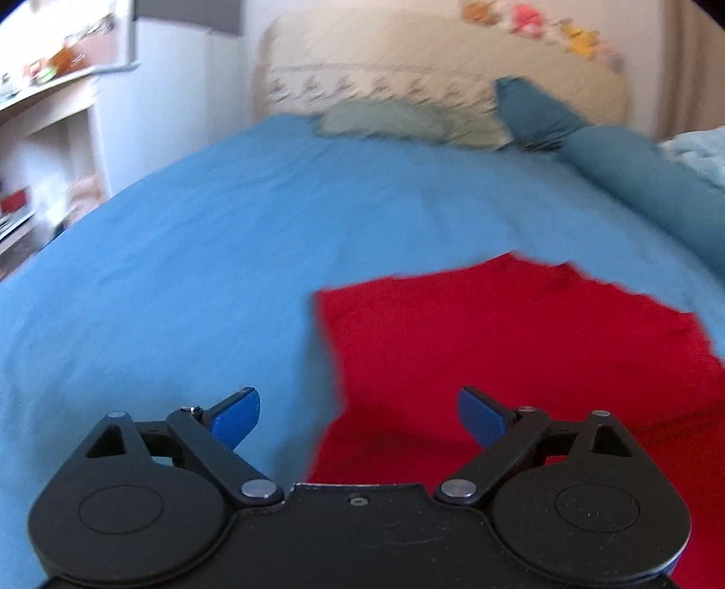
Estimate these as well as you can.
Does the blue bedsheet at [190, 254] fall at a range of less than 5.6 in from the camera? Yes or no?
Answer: no
